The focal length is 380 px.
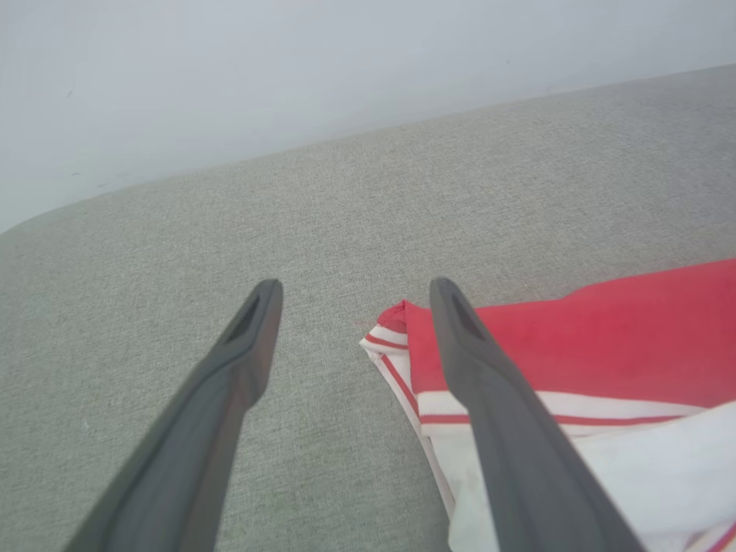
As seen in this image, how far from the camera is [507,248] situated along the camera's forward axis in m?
0.263

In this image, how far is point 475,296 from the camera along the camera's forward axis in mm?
241

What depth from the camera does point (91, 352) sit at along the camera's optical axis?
0.817ft

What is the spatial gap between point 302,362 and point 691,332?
0.217m

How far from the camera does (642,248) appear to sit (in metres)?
0.250

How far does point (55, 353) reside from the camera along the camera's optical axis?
0.828ft

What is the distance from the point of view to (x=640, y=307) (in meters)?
0.207

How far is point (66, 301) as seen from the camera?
28.3 centimetres

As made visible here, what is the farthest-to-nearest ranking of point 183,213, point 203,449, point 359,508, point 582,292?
point 183,213, point 582,292, point 359,508, point 203,449

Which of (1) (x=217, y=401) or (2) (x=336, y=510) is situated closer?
(1) (x=217, y=401)

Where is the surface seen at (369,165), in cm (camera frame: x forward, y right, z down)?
(35.6, 0.2, -10.6)

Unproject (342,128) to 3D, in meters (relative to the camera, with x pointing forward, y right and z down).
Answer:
(0.583, -0.040, -0.233)

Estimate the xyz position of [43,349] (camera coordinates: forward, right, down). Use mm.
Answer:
(257, -225, 51)

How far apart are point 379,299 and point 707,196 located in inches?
10.47

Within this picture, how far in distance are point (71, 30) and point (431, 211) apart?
486 millimetres

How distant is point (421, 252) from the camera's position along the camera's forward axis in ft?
0.887

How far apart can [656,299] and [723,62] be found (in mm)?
764

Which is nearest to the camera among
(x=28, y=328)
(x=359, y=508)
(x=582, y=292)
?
(x=359, y=508)

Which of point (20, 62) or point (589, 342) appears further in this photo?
point (20, 62)

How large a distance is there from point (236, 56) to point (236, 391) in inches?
20.79

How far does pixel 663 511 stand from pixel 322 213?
0.890 feet

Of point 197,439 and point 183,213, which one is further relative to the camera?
point 183,213

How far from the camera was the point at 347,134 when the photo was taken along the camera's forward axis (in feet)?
1.944
